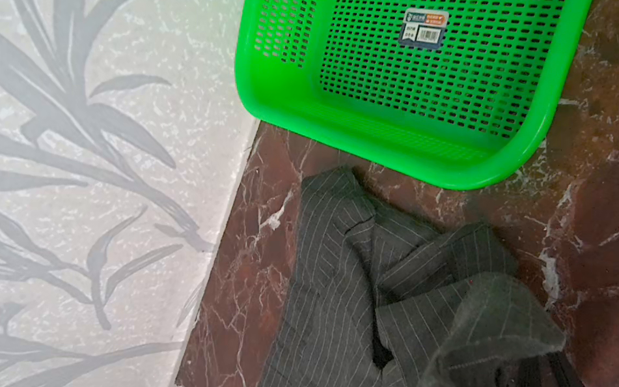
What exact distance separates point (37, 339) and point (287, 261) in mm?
385

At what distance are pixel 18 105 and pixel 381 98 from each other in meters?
0.405

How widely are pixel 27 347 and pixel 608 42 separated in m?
0.792

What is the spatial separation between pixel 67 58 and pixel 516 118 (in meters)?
0.487

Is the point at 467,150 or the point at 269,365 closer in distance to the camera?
the point at 467,150

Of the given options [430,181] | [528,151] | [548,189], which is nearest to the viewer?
[528,151]

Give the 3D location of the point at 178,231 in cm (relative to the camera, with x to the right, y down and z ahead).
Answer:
(-20.8, 5.9, 72.5)

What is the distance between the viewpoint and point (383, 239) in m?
0.461

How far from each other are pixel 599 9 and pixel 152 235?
2.063 ft

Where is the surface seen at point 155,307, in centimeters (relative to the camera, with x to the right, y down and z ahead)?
(-26.0, 18.5, 76.9)

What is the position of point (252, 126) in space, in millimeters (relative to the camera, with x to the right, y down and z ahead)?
(-85, -94, 697)

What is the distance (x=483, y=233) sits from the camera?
389 mm

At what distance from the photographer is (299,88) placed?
1.868ft

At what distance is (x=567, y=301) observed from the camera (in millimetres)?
348

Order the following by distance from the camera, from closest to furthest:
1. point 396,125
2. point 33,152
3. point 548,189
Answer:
point 548,189 → point 396,125 → point 33,152

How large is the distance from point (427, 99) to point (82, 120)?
1.361 ft

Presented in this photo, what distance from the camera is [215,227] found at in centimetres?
76.3

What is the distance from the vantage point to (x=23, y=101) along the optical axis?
0.526 meters

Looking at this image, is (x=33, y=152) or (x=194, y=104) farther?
(x=194, y=104)

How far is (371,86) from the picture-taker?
0.509 m

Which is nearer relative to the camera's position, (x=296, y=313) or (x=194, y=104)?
(x=296, y=313)

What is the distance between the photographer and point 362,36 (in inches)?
20.61

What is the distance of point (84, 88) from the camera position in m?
0.556
